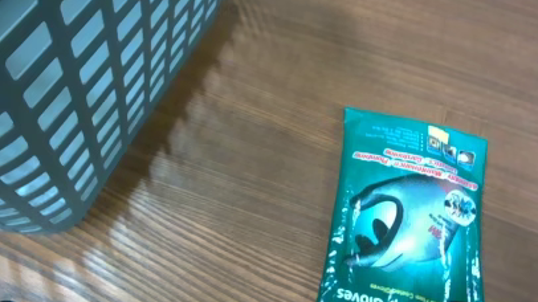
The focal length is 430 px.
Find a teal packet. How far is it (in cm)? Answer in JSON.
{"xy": [402, 262], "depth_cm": 35.4}
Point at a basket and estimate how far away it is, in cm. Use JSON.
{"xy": [4, 47], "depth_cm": 16.5}
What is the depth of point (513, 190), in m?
0.411
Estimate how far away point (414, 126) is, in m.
0.410
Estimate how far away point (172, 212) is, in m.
0.379
